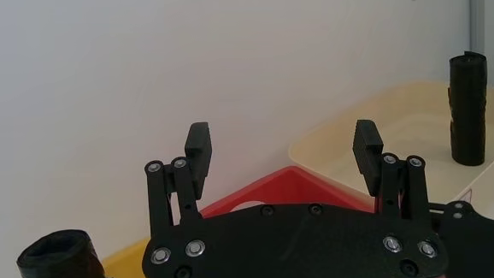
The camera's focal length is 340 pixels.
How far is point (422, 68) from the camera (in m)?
0.734
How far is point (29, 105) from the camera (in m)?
0.333
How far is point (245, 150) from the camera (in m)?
0.490
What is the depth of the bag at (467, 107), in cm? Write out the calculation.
Physical size ~ 16.9 cm
Endpoints: (467, 51), (467, 165)
Size in pixels = 165 - 51 = 114 px
Distance from the camera = focal length * physical size / size in pixels = 340 * 16.9 / 114 = 50.4 cm
